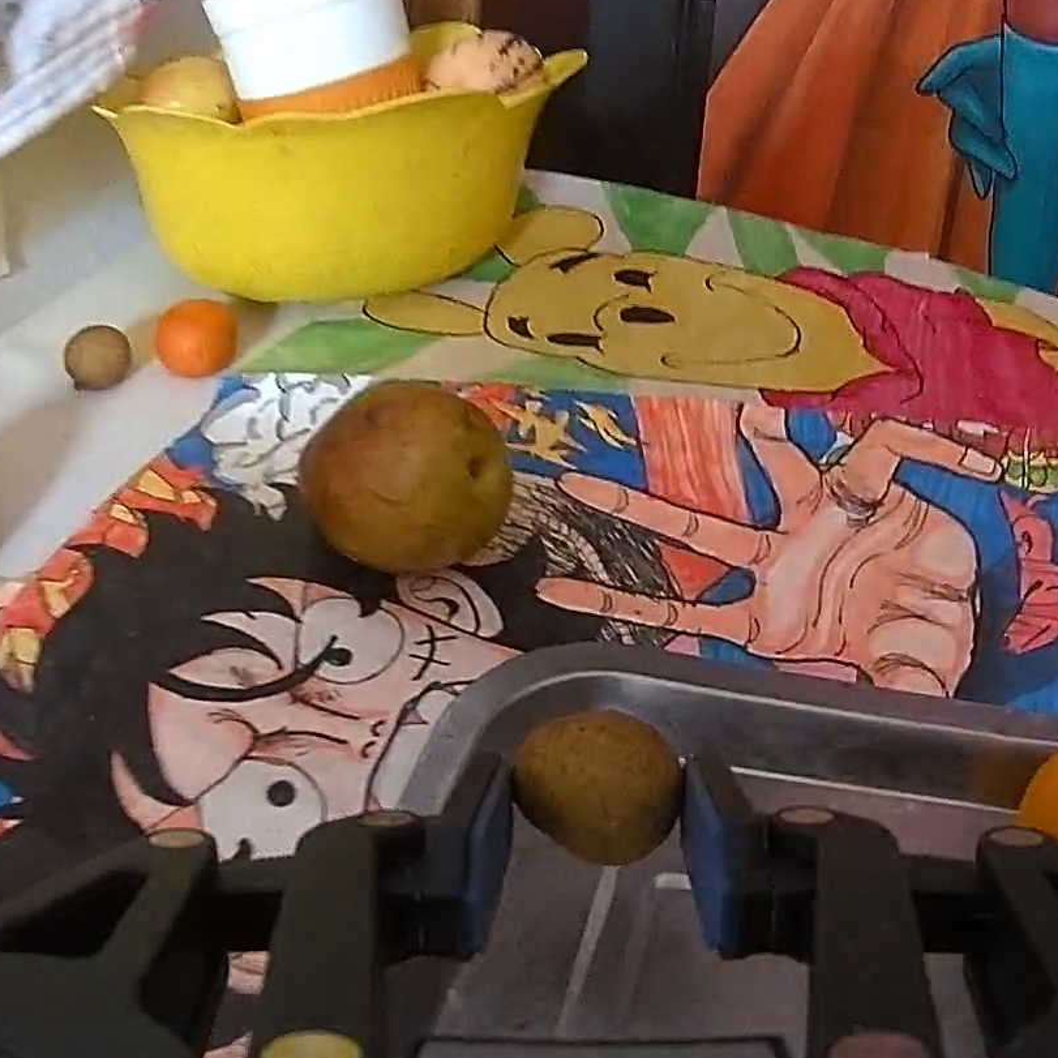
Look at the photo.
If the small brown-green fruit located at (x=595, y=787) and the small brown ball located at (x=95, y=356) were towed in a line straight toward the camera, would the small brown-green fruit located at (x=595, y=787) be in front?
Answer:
yes
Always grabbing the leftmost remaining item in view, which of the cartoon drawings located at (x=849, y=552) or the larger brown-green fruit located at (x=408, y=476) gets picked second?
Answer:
the cartoon drawings
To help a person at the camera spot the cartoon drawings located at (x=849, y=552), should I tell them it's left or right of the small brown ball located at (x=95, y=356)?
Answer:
right
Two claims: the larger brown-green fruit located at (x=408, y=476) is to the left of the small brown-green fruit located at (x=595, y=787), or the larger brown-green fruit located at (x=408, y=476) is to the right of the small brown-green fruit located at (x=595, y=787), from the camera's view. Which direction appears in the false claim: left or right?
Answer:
right
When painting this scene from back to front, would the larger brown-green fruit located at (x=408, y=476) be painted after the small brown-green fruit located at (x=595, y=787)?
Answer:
no
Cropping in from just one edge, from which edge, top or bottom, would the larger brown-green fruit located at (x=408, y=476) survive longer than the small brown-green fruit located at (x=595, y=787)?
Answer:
bottom
